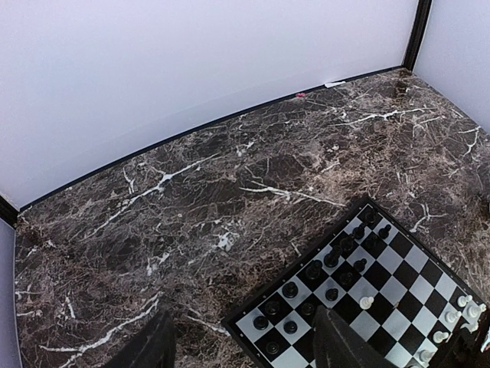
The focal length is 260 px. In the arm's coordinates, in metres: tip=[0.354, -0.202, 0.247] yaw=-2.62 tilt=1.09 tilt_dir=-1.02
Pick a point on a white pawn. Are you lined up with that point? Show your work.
White pawn: pixel (366, 302)
Spot straight below the gripper: (254, 349)
Offset right in the image ≈ 0.141 m
Offset up in the image ≈ 0.042 m
Image right, in the arm's axes = (cos(yaw), sin(yaw)) = (cos(-2.62), sin(-2.62)) = (-0.867, -0.498)
Image up, in the arm's axes = (-sin(yaw), cos(yaw)) = (0.498, -0.867)
Move = offset right · image right + offset up · image up = 0.141 · (-0.867, -0.498) + 0.042 · (0.498, -0.867) = (-0.101, -0.107) m
Goal = tip + move = (0.354, -0.202) + (-0.101, -0.107) = (0.253, -0.309) m
Length of the move = √((-0.101)² + (-0.107)²) = 0.147 m
Lined up (within 0.02 m)? 0.147 ≥ 0.02, so no
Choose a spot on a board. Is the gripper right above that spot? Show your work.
Board: pixel (412, 287)
Spot straight below the gripper: (254, 349)
Offset right in the image ≈ 0.215 m
Offset up in the image ≈ 0.052 m
Image right, in the arm's axes = (cos(yaw), sin(yaw)) = (cos(-2.62), sin(-2.62)) = (-0.867, -0.498)
Image up, in the arm's axes = (-sin(yaw), cos(yaw)) = (0.498, -0.867)
Move = offset right · image right + offset up · image up = 0.215 · (-0.867, -0.498) + 0.052 · (0.498, -0.867) = (-0.161, -0.152) m
Goal = tip + move = (0.354, -0.202) + (-0.161, -0.152) = (0.193, -0.354) m
Length of the move = √((-0.161)² + (-0.152)²) = 0.221 m
Lined up (within 0.02 m)? 0.221 ≥ 0.02, so no
